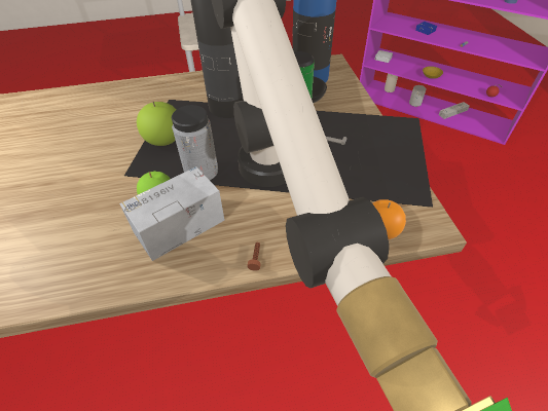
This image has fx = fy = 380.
### Less than 1000 mm between the lens and the jar seen at x=194, y=140? Answer in JSON.
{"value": true}

### What distance is the spot at pixel x=185, y=31 from the camera at, in mm? Answer in JSON.
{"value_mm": 2103}

### Report the depth value at the box seen at x=174, y=212. (in mm) Answer in JSON.
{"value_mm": 536}

### Along the optical axis, what's the offset from the spot at pixel x=356, y=291 to the spot at pixel x=511, y=119, in mm? Answer in JSON.
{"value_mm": 1921}

### How much farther from the camera is the spot at pixel x=427, y=302 than the spot at pixel x=298, y=12, in mm? Answer in JSON.
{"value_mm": 729}

### Depth to the spot at pixel x=228, y=64, please. (in mm) Answer in JSON.
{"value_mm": 713}

### Tell me the distance from the camera to the spot at pixel x=181, y=191. (in mm) Answer in JSON.
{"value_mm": 563}

